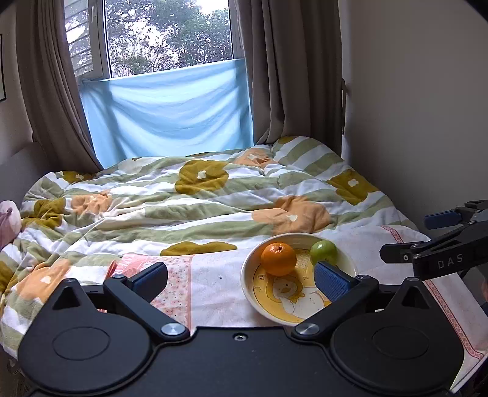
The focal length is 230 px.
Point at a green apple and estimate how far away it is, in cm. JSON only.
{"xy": [324, 250], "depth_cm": 37.1}
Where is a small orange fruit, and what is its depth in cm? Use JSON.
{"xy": [278, 256], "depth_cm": 36.7}
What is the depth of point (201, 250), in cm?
71.2
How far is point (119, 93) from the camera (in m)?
1.226
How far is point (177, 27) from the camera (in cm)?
107.7
